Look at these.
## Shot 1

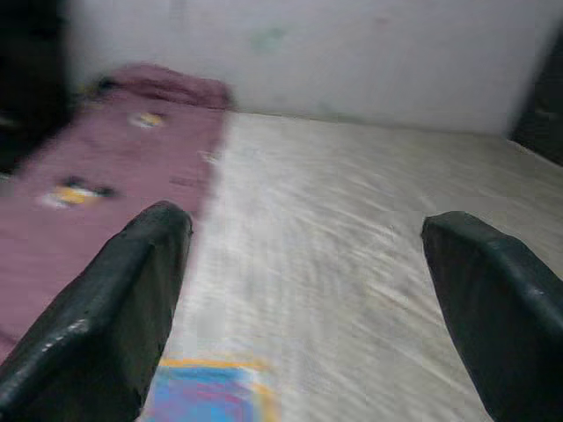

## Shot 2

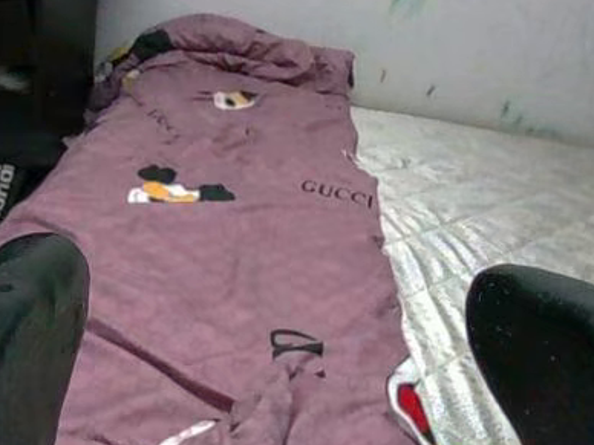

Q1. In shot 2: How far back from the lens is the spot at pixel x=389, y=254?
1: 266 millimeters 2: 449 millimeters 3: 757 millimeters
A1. 3

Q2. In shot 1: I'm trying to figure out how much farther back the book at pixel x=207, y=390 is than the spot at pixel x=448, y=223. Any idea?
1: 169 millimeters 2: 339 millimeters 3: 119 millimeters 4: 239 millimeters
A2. 2

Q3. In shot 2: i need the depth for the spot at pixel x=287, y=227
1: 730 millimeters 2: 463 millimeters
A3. 1

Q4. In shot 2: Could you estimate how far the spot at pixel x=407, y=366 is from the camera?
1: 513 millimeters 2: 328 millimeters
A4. 1

